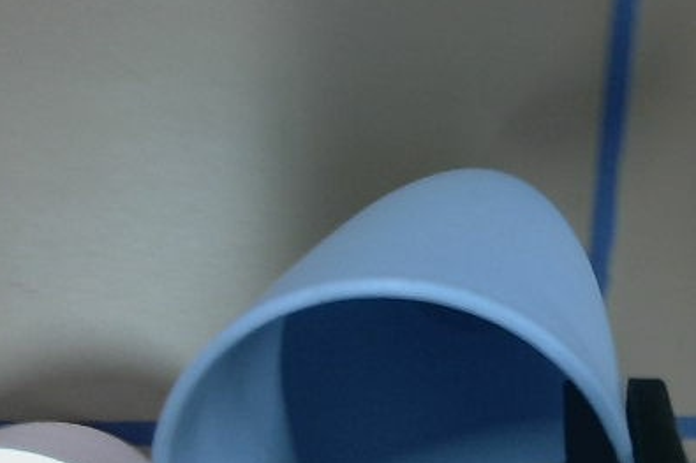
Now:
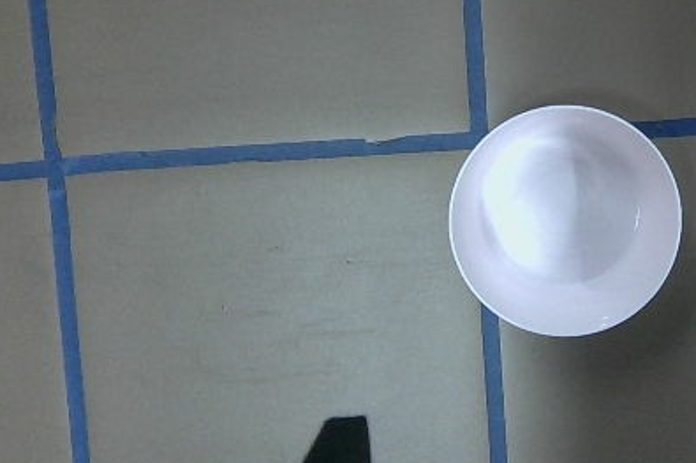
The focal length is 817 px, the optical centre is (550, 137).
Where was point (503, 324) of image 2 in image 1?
out of view
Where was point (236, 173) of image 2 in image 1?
out of view
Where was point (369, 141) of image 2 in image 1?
out of view
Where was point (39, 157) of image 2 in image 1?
out of view
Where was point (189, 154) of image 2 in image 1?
out of view
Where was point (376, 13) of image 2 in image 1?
out of view
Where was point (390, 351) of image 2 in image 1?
out of view
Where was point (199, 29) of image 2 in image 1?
out of view
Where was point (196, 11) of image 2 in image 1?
out of view
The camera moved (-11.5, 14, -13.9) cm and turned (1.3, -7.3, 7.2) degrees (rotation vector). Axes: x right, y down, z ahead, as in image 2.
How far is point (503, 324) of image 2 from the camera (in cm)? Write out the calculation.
In image 1: out of view, so can't triangulate
Estimated depth ≈ 46.4 cm
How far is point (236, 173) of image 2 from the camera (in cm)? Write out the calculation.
In image 1: out of view, so can't triangulate
Estimated depth ≈ 45.9 cm
